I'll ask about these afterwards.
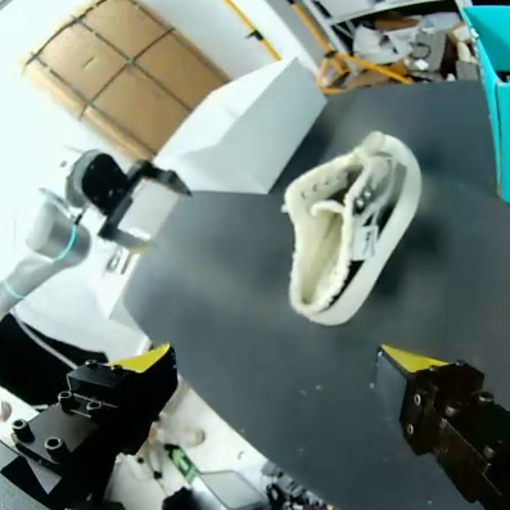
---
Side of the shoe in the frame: right.
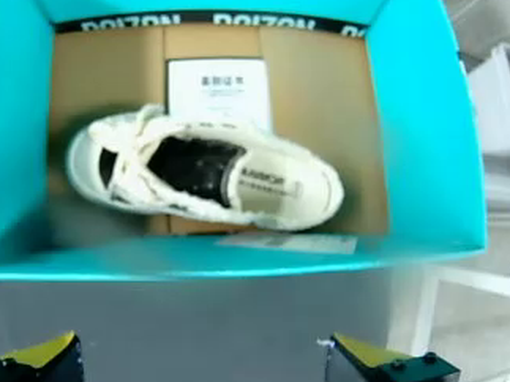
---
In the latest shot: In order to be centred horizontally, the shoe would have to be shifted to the right.
